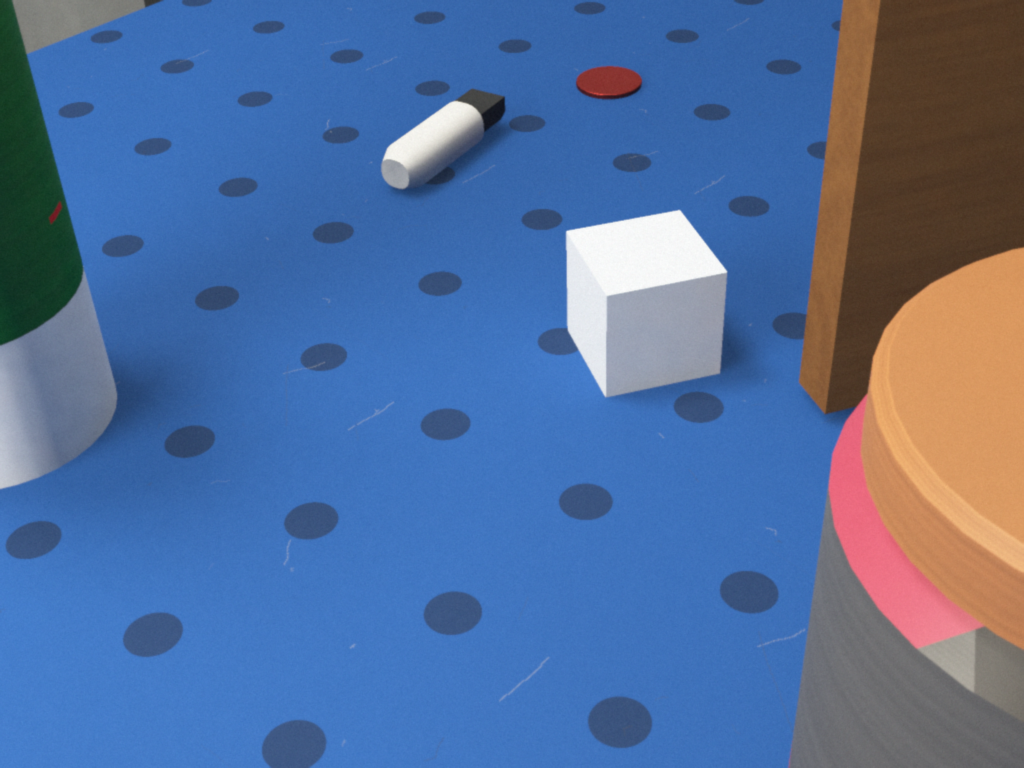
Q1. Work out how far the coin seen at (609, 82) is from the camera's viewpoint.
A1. 501 mm

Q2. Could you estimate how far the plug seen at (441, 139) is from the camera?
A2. 448 mm

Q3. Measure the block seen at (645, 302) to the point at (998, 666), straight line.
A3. 191 mm

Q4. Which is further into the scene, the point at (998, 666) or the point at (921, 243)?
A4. The point at (921, 243)

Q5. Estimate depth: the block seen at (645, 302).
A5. 344 mm

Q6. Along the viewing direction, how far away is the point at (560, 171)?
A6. 455 mm

